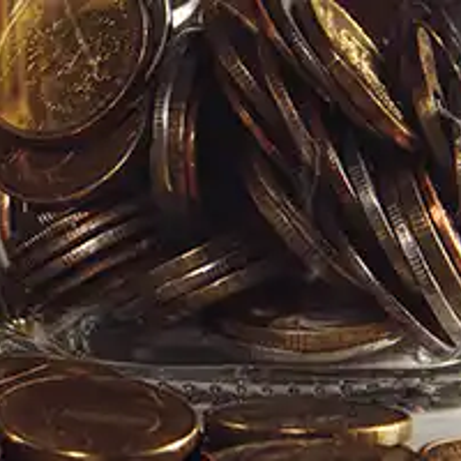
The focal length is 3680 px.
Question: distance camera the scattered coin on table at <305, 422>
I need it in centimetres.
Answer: It's roughly 36.7 cm from the lens.

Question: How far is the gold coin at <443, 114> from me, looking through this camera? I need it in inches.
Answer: Close to 14.7 in.

